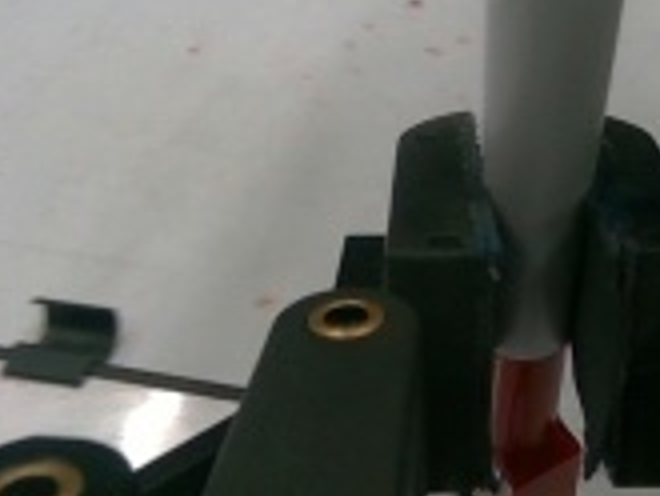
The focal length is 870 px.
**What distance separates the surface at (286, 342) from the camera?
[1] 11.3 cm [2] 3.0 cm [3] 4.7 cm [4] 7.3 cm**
4

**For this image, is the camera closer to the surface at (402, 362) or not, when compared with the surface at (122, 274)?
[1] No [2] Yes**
2

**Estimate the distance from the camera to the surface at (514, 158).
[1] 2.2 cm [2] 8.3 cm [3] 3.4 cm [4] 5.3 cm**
2

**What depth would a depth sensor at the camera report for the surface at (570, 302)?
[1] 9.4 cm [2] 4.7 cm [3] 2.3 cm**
1

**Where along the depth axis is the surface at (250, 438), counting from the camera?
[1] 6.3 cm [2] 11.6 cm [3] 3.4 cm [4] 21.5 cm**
1

